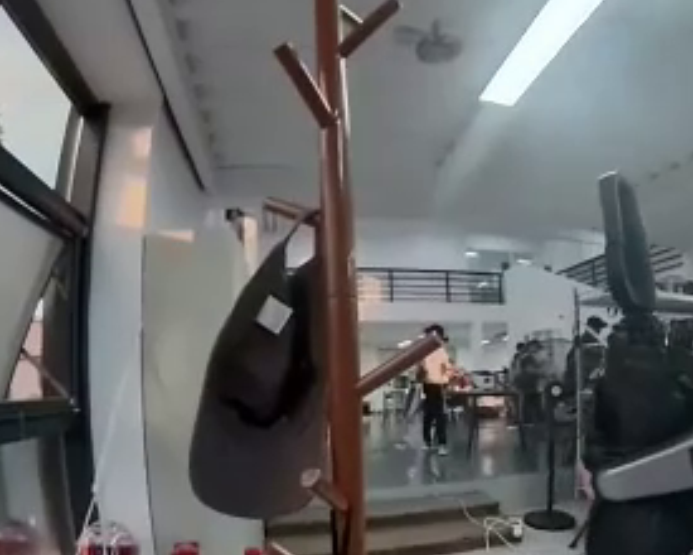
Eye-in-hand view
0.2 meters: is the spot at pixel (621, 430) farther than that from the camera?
Yep
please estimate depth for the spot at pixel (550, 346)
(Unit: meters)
3.418 meters
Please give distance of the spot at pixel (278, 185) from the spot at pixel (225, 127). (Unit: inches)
26.4 inches
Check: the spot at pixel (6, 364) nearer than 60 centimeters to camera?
Nope
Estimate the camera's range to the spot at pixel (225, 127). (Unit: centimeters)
258.8 centimeters
